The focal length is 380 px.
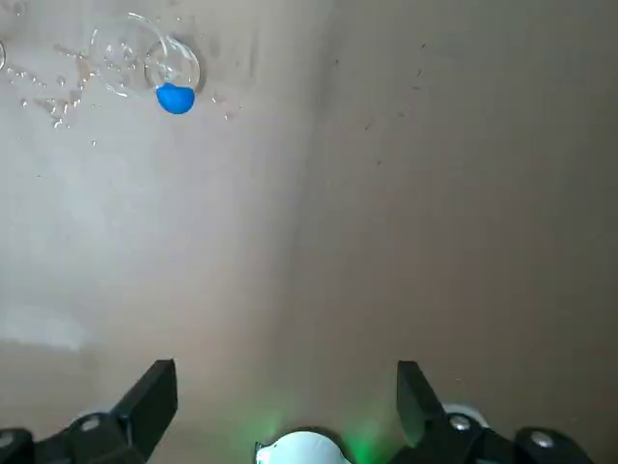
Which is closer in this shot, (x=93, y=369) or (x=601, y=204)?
(x=601, y=204)

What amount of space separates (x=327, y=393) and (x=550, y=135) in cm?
55.2

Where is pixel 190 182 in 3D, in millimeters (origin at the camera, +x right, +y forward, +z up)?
(-187, 585, 81)

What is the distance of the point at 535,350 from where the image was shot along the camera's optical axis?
63.0cm

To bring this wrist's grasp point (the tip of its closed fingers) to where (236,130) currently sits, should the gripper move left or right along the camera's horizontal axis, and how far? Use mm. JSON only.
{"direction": "left", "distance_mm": 103}

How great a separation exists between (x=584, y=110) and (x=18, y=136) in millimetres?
851

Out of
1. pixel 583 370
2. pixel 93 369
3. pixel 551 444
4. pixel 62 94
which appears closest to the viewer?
pixel 551 444

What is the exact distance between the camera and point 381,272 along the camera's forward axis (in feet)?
1.993

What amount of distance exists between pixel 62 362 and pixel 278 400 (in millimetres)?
403

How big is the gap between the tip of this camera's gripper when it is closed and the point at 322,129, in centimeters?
45.3

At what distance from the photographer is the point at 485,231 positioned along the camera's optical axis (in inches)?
22.94

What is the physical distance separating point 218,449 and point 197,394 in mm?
127

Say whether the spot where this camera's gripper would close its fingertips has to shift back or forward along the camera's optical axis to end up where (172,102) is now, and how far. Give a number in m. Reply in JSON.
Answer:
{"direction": "forward", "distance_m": 0.207}

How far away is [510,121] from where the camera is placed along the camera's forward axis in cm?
54.0

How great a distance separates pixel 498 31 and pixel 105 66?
56.4 centimetres

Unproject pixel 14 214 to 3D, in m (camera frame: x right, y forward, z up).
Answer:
(-0.490, 0.613, 0.032)

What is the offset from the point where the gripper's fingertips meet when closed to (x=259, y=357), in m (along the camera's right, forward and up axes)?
(-0.081, 0.502, -0.163)

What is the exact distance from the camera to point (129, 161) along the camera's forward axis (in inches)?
22.92

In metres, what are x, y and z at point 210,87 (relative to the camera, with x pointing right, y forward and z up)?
(-0.148, 0.548, 0.215)

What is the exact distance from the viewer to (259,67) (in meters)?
0.538

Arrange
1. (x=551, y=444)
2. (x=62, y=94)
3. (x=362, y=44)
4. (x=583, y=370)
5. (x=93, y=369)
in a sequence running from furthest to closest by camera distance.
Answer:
(x=93, y=369)
(x=583, y=370)
(x=62, y=94)
(x=362, y=44)
(x=551, y=444)

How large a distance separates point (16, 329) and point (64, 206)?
0.258m

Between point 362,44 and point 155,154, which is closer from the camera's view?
point 362,44

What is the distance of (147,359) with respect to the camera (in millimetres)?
669

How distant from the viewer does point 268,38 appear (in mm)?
527

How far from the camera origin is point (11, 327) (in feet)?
2.186

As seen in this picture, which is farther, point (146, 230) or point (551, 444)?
point (146, 230)
